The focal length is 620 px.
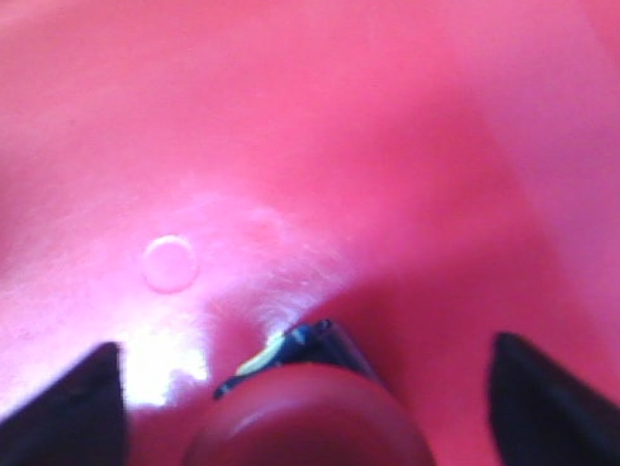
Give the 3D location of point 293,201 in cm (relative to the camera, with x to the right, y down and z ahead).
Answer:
(-0.4, -0.9, 16.7)

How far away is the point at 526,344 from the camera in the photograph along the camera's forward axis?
0.11 m

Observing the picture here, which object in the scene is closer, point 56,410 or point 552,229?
point 56,410

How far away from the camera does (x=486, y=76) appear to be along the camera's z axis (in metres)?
0.17

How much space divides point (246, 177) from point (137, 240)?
0.111ft

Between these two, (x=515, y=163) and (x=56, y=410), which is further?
(x=515, y=163)

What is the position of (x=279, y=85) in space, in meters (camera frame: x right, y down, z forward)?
(-0.008, -0.040, 0.170)

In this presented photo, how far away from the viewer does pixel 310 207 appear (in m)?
0.17

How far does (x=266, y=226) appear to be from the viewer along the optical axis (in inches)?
6.59

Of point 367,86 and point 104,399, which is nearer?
point 104,399

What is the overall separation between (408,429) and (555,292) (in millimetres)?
89

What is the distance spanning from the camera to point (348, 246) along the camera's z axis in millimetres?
165

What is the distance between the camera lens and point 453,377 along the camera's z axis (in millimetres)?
161

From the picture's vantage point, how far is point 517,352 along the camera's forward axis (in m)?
0.11

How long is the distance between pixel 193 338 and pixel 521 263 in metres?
0.09

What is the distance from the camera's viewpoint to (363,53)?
16.9cm

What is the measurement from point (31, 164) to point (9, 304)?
0.125ft

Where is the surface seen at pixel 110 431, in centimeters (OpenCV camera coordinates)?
(-3.2, 3.2, 10.3)

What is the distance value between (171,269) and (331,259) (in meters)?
0.04

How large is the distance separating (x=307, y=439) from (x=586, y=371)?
103mm

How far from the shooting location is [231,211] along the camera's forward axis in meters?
0.17
